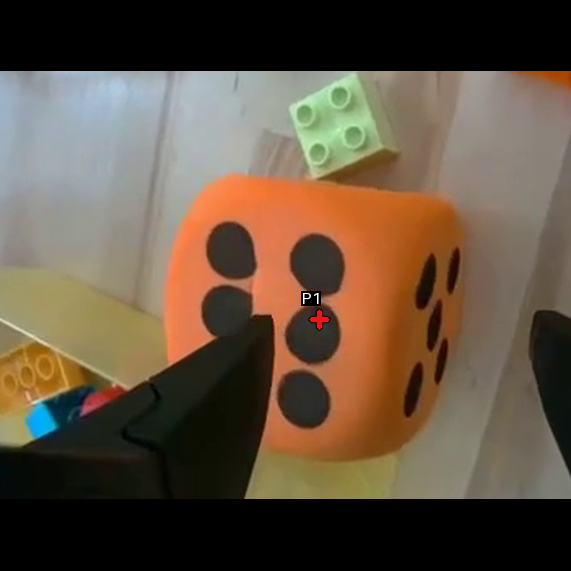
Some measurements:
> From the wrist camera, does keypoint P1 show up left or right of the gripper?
left
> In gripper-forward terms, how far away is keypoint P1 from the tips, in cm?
3.0
